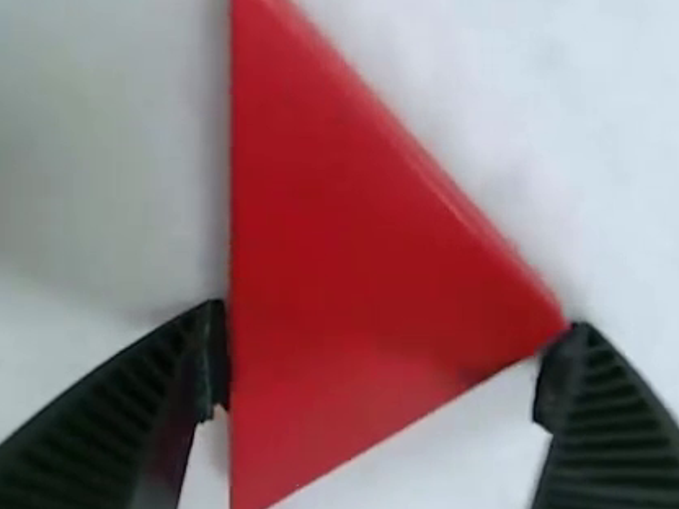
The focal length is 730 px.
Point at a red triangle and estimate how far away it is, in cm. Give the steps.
Position in the image: (382, 297)
Edge pixels: (232, 240), (503, 240)
Size in the image = 503 - 232 = 271 px
True size ~ 4.0 cm
Distance from the camera = focal length * true size / size in the image = 730 * 4.0 / 271 = 10.8 cm
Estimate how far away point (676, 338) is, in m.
0.113
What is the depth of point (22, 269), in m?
0.121
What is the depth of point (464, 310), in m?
0.113
